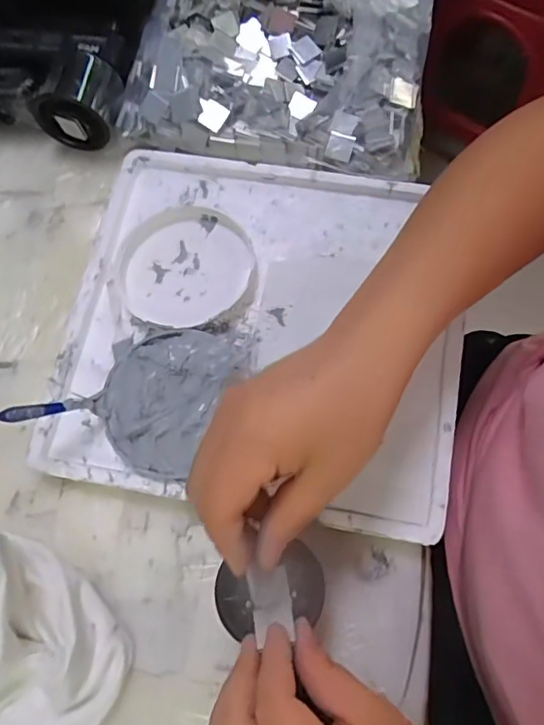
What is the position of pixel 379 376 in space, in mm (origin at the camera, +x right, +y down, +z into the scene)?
(51, 6, 255)

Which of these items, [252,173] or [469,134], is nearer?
[252,173]

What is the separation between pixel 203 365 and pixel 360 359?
5.53 inches

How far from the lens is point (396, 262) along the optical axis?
11.91 inches

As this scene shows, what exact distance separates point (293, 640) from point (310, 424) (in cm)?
12.0

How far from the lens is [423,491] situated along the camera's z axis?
0.34 m

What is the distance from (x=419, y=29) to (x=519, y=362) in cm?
29.3

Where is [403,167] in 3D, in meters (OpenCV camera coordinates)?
(0.107, -0.158, 0.431)

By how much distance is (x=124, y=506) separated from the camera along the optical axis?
377mm

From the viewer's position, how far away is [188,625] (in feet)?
1.15

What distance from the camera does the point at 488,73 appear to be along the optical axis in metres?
1.13

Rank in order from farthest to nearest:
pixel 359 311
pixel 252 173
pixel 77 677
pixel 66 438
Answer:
pixel 252 173 → pixel 66 438 → pixel 77 677 → pixel 359 311

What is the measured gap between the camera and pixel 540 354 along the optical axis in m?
0.45

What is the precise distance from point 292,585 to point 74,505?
0.16 meters

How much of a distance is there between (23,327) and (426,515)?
324mm

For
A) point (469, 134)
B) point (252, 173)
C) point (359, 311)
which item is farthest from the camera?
point (469, 134)

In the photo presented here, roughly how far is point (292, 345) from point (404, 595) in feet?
0.57

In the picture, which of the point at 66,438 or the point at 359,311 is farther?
the point at 66,438

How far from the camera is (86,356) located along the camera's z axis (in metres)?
0.40

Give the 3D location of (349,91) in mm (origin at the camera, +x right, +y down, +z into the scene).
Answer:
(61, -213, 419)

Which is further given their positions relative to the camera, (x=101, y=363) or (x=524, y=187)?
(x=101, y=363)

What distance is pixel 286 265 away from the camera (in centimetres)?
40.4

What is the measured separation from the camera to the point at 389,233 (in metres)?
0.40
